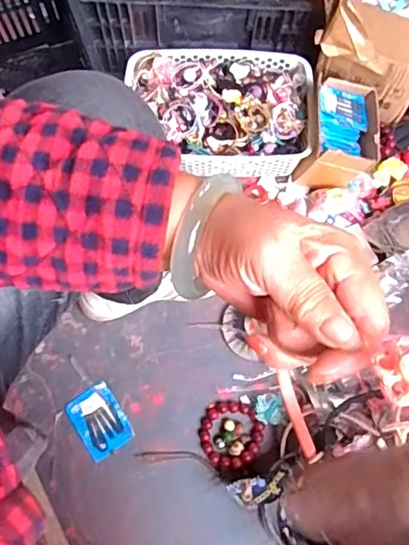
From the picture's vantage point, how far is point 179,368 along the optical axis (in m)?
0.80

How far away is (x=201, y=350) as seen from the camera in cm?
80.6

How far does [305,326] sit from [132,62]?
2.307 feet

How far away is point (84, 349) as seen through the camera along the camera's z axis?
79.8 centimetres

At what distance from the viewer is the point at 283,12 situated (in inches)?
30.67

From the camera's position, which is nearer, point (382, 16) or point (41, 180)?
point (41, 180)

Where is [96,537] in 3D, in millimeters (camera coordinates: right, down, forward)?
(-140, 335, 731)

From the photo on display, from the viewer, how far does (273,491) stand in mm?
704

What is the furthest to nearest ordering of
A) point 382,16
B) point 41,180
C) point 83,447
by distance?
point 83,447 > point 382,16 > point 41,180

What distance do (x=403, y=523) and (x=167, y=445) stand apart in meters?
0.55

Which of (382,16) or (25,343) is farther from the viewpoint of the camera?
(382,16)

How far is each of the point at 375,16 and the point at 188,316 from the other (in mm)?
496

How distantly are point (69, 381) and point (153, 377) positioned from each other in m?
0.12

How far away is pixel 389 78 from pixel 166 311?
47.7 cm

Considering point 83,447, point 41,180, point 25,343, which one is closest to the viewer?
point 41,180

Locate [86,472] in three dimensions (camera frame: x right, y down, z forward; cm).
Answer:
(-16.1, 26.5, 75.8)

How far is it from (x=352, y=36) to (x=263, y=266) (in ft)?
1.90

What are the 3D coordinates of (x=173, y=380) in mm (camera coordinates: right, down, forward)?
(-46, 152, 798)

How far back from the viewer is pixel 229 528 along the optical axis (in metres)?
0.73

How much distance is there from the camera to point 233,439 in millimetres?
761

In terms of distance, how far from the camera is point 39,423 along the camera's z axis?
2.535 feet

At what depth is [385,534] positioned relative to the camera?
0.25 m

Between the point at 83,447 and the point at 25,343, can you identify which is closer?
the point at 25,343
